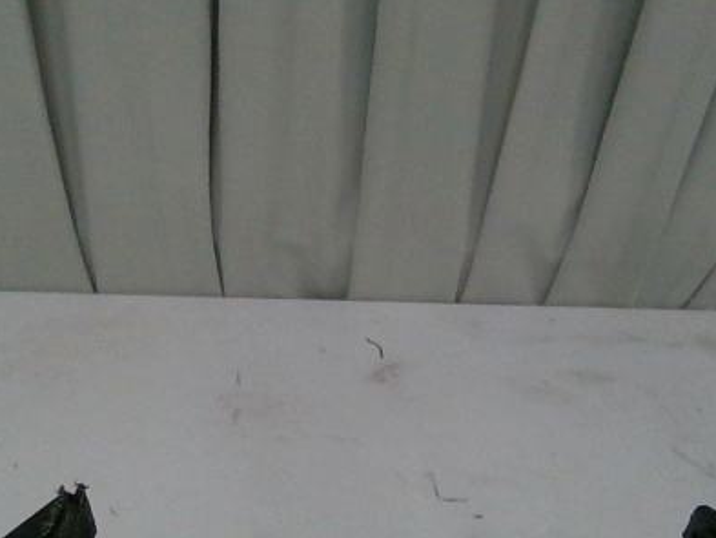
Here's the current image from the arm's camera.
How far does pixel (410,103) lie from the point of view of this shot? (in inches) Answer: 23.4 inches
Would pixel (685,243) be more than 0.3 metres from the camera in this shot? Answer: Yes
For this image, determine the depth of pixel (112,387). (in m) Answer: 0.551 metres
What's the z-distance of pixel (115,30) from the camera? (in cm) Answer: 54.9 centimetres
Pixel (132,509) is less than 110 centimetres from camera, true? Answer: Yes
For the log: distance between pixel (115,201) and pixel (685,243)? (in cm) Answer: 51.4 centimetres
